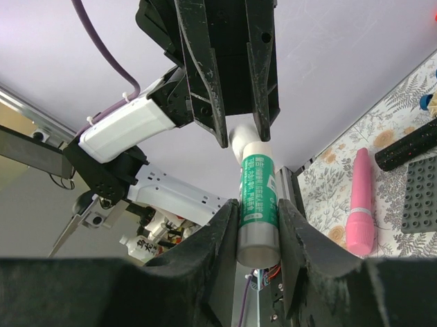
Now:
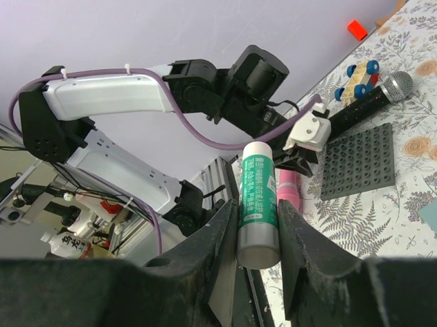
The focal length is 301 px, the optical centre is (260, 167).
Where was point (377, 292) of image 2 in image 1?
on the gripper
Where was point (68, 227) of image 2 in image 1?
[145, 227]
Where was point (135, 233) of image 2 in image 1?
hidden
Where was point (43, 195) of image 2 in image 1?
[120, 202]
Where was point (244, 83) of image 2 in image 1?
moved
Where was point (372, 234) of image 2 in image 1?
out of view
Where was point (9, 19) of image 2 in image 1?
[89, 43]
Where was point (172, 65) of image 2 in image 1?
moved
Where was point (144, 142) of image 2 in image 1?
[209, 153]
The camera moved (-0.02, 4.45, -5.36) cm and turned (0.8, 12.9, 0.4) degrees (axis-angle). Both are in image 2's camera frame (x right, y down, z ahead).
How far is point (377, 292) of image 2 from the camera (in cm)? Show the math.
In image 1: it moves with the camera, so can't triangulate
Depth by eye ~ 3.2 cm
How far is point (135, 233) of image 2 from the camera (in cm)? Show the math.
In image 1: hidden, so can't triangulate
Depth by eye ~ 104.7 cm
